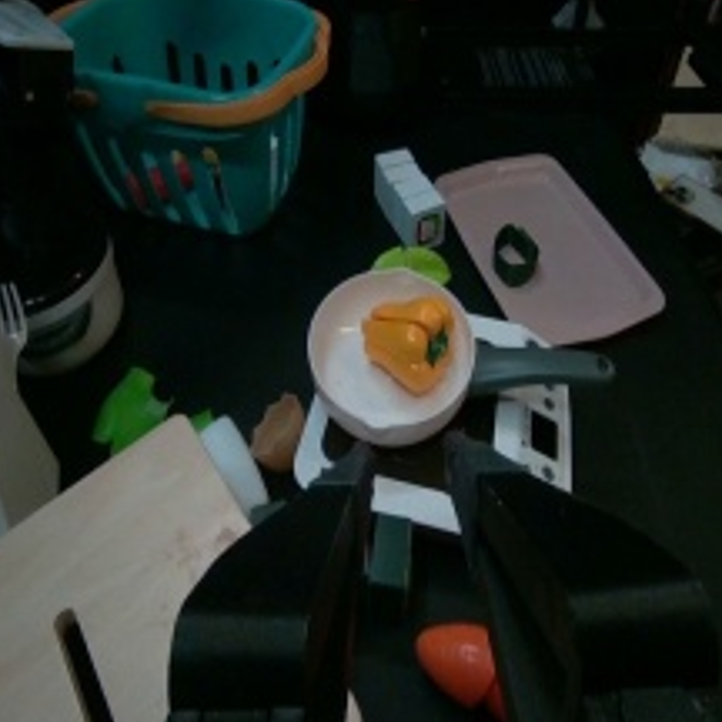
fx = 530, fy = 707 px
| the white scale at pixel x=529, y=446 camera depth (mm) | 346 |
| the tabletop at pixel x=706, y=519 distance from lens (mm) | 344 |
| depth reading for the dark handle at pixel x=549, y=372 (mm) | 350 |
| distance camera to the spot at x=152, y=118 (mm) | 479 |
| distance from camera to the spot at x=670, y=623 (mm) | 68 |
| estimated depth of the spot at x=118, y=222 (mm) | 550 |
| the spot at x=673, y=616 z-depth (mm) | 68 |
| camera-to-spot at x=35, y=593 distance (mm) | 213 |
